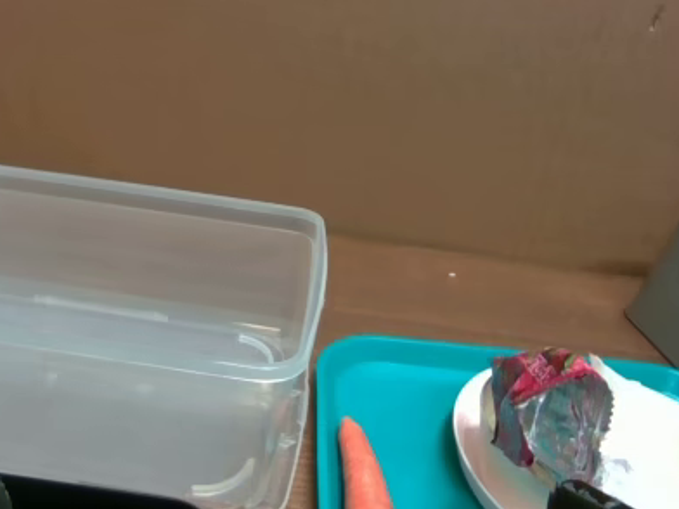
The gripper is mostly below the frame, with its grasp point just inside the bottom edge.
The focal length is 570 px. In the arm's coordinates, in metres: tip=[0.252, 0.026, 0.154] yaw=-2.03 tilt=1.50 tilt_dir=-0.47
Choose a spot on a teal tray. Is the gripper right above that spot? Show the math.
Teal tray: pixel (392, 380)
Going straight down, the gripper lands: below the picture
Offset right in the picture: about 0.097 m
Offset up in the picture: about 0.248 m
Picture right, in the arm's axes = (cos(yaw), sin(yaw)) = (cos(-2.03), sin(-2.03)) = (-0.443, -0.896)
Picture up, in the arm's axes = (-sin(yaw), cos(yaw)) = (0.896, -0.443)
Move = offset right * picture right + offset up * picture up = 0.097 * (-0.443, -0.896) + 0.248 * (0.896, -0.443) = (0.179, -0.197) m
New position = tip + move = (0.252, 0.026) + (0.179, -0.197) = (0.431, -0.171) m
Length of the move = sqrt(0.179^2 + (-0.197)^2) = 0.266 m
Lined up (within 0.02 m)? 0.266 >= 0.02, so no
